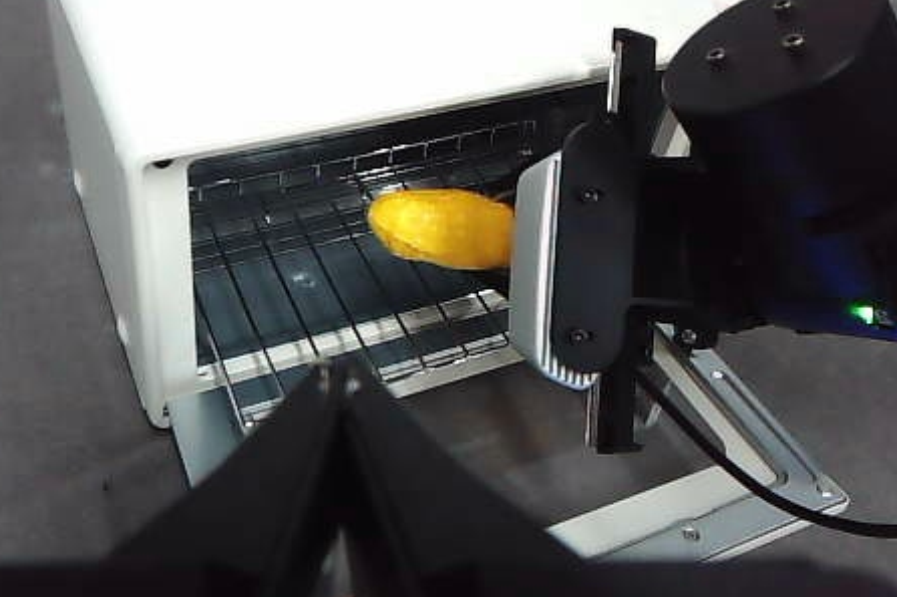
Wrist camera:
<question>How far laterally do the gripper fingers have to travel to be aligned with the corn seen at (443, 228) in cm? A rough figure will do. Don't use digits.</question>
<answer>Right by four centimetres.</answer>
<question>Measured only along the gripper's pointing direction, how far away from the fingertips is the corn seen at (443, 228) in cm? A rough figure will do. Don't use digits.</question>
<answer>Twenty centimetres.</answer>
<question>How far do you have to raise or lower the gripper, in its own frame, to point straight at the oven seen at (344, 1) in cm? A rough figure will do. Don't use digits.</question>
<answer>Up by one centimetre.</answer>
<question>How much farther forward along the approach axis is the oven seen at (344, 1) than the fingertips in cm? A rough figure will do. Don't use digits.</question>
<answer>Thirty-three centimetres.</answer>
